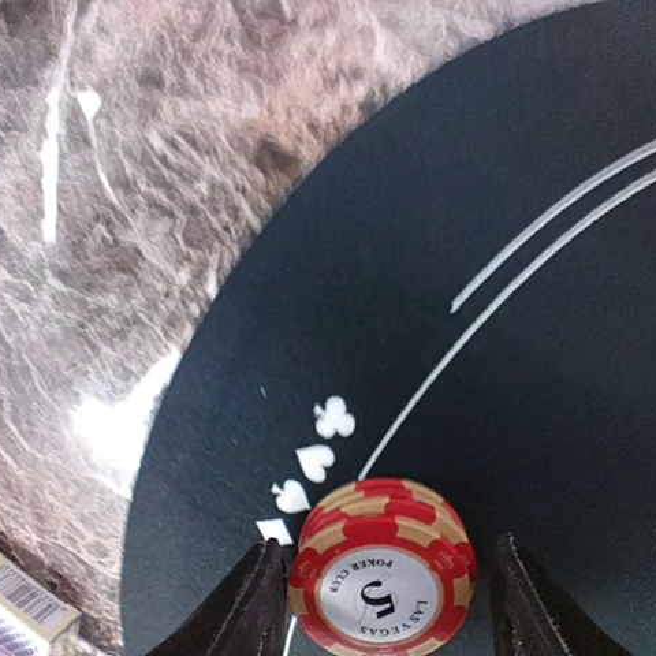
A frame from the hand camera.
1. What is the separation between the fingertips and the poker chip seen at (386, 567)? Measure in millimeters. Tell me briefly.
Measured from the fingertips, the poker chip seen at (386, 567) is 5mm away.
